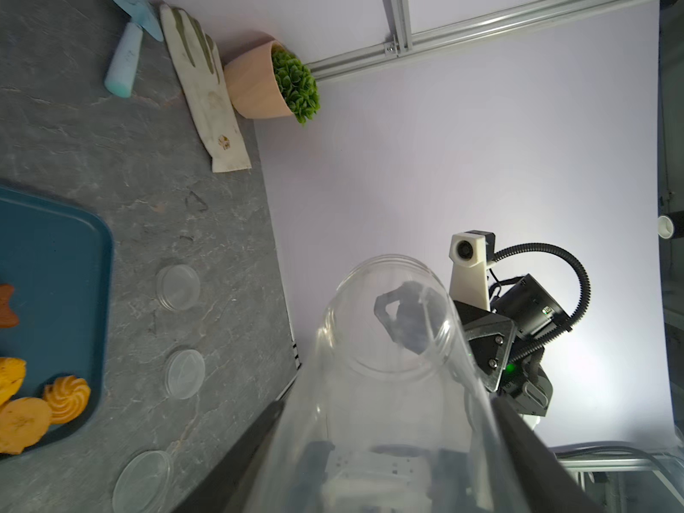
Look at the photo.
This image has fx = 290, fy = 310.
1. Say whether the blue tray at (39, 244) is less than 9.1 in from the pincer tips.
No
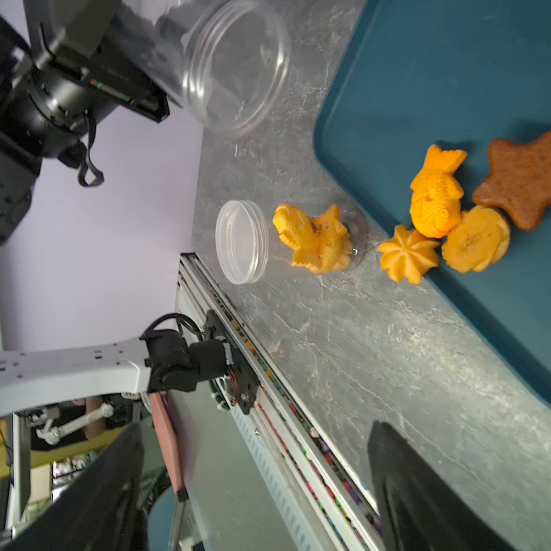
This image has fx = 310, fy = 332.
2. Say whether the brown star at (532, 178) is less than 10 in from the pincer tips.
Yes
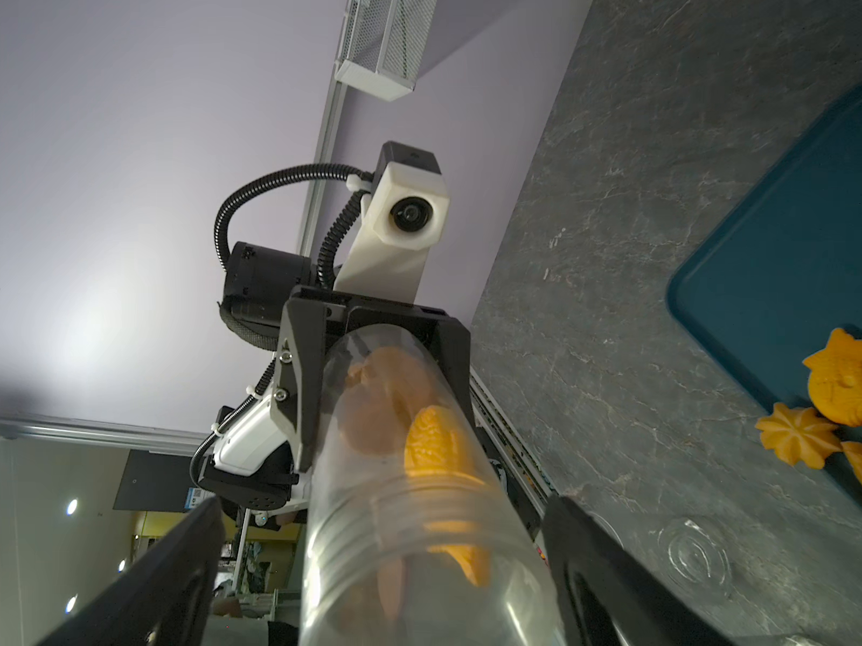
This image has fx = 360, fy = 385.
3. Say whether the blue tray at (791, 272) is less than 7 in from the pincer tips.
No
